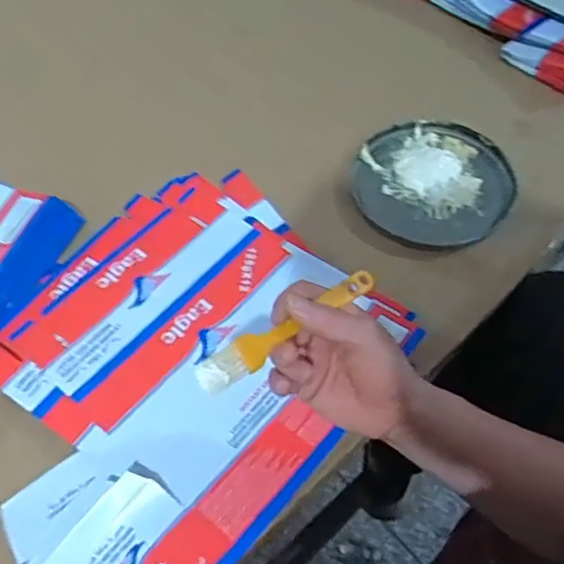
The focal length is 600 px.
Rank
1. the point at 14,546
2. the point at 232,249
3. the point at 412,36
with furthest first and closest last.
the point at 412,36
the point at 232,249
the point at 14,546

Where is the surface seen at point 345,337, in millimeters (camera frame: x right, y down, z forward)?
(39, 34, 373)

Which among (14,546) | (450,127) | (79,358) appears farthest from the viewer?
(450,127)

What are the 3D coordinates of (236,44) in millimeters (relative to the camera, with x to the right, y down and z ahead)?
(-66, -343, 875)

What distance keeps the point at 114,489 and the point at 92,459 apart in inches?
1.76

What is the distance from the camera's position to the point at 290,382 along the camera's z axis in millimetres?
379

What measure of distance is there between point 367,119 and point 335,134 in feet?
0.24

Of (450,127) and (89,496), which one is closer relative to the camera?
(89,496)

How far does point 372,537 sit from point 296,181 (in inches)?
26.51

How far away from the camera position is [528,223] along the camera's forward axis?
2.026ft

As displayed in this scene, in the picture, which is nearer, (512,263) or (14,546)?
(14,546)

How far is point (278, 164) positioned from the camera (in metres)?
1.08

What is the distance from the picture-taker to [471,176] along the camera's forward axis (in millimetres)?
647

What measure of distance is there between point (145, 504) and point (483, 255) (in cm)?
38.6

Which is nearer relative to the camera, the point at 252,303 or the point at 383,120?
the point at 252,303

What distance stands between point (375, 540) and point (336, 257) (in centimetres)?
70.9

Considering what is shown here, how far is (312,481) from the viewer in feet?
1.50

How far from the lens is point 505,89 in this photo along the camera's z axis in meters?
0.74

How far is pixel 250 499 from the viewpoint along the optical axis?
446mm

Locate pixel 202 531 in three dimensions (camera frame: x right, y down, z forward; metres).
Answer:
(-0.057, 0.180, 0.437)

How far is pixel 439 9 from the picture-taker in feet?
2.61

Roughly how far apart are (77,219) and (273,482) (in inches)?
13.25

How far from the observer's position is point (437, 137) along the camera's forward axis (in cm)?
68.0
